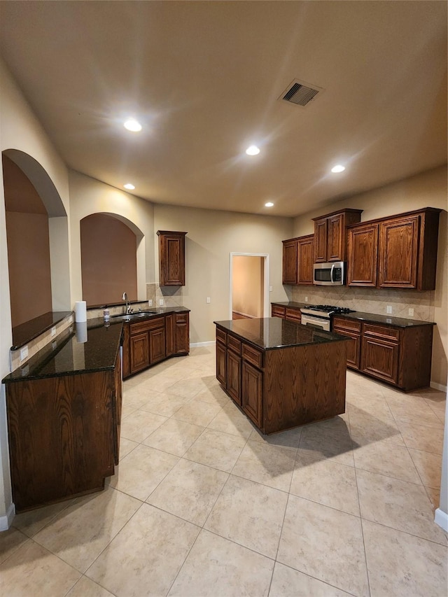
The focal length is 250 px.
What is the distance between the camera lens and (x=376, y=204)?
415 cm

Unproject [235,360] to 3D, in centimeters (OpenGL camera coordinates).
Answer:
(13, -71, -289)

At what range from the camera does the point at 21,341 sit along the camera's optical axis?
1844 millimetres

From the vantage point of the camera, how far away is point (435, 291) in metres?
3.36

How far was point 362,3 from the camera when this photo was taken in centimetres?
130

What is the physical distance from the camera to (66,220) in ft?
10.4

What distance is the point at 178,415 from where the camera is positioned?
9.16 ft

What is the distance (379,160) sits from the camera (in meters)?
3.14

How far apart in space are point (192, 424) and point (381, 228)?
12.1ft

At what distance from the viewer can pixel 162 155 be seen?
2.98 meters

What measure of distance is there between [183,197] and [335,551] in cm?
480

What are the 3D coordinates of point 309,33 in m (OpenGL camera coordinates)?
(0.49, 1.54, -1.47)

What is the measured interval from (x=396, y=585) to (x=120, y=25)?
10.8 ft

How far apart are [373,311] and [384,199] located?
1.79 m

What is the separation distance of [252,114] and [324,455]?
118 inches

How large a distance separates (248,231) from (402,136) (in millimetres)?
3510

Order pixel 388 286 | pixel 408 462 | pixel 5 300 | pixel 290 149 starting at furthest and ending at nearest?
1. pixel 388 286
2. pixel 290 149
3. pixel 408 462
4. pixel 5 300

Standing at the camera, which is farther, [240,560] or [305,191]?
[305,191]

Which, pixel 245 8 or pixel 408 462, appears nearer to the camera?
pixel 245 8

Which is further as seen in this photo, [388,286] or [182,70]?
[388,286]

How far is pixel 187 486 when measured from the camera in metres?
1.83

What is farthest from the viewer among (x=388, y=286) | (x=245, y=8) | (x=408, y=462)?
(x=388, y=286)

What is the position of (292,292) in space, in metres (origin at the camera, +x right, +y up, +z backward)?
(1.73, 0.14, -6.39)
